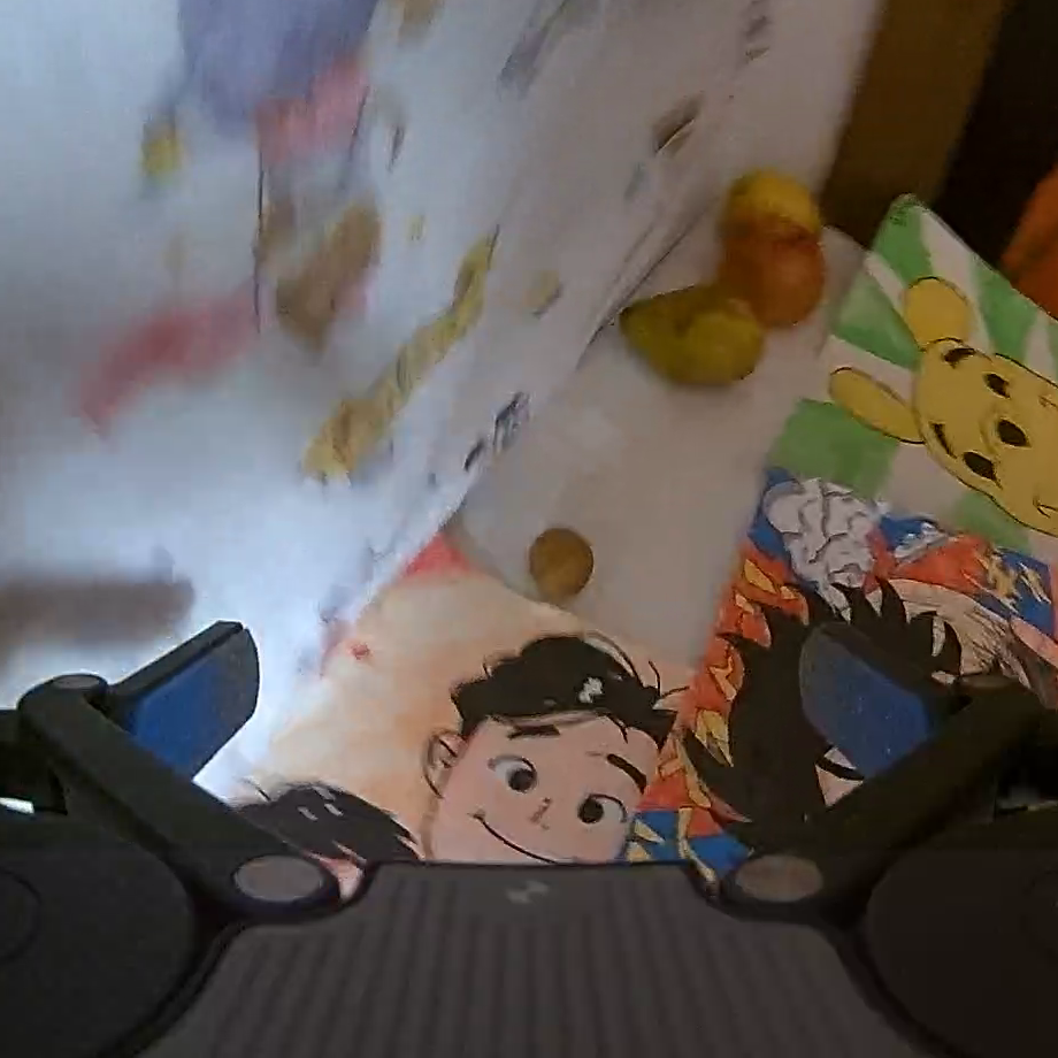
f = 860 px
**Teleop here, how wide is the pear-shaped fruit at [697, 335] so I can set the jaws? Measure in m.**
0.063 m

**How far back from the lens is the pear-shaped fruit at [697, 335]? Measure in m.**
0.411 m

